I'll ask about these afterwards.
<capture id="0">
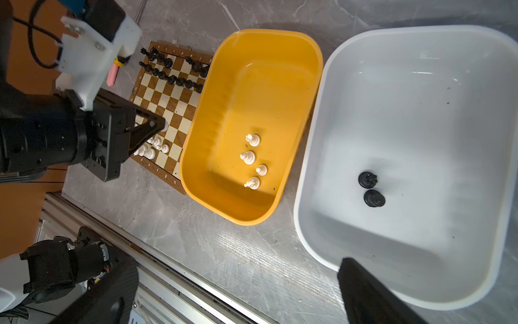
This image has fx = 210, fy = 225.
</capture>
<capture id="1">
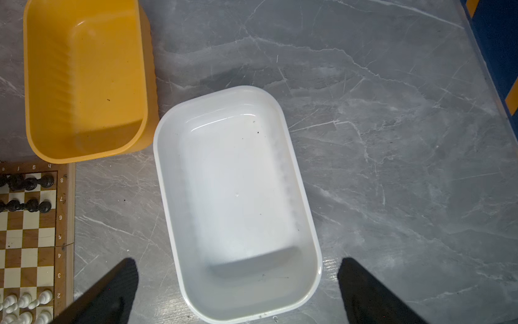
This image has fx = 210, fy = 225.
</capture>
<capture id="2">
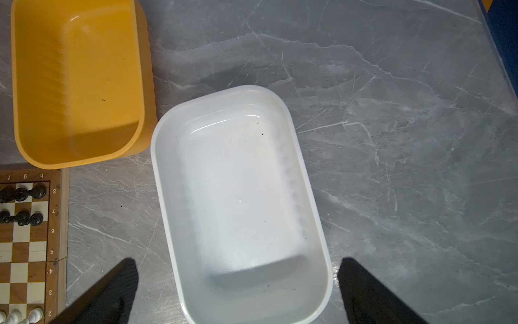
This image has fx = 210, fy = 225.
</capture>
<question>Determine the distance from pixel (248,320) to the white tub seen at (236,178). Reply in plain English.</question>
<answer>Measured point to point, pixel (248,320) and the white tub seen at (236,178) are 15.1 centimeters apart.</answer>
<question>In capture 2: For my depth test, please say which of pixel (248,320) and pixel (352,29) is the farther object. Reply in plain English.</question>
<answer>From the camera's viewpoint, the farther of pixel (248,320) and pixel (352,29) is pixel (352,29).</answer>
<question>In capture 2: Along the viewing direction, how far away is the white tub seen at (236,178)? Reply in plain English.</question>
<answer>From where the picture was taken, the white tub seen at (236,178) is about 29.0 centimeters away.</answer>
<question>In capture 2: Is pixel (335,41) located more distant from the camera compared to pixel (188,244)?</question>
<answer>yes</answer>
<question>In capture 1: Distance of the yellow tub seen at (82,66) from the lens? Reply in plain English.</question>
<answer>Seen from the camera, the yellow tub seen at (82,66) lies at a depth of 30.6 centimeters.</answer>
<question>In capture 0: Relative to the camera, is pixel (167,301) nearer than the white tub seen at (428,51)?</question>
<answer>no</answer>
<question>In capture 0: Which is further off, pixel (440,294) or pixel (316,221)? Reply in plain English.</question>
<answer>Comparing pixel (440,294) with pixel (316,221), the object at greater depth is pixel (316,221).</answer>
